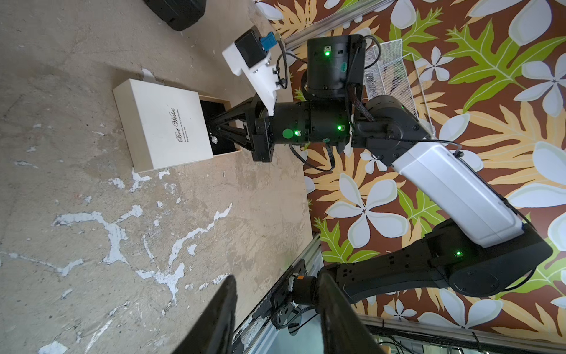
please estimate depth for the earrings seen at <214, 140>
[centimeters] It's 32.3 centimeters away.
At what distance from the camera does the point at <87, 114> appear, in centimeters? Approximately 19.9 centimeters.
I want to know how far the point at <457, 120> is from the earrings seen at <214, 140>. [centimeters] Roughly 70.0 centimeters.
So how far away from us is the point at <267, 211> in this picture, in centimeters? The depth is 48.2 centimeters.
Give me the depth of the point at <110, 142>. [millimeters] I'd say 214 millimeters.
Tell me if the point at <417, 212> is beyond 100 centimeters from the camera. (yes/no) no
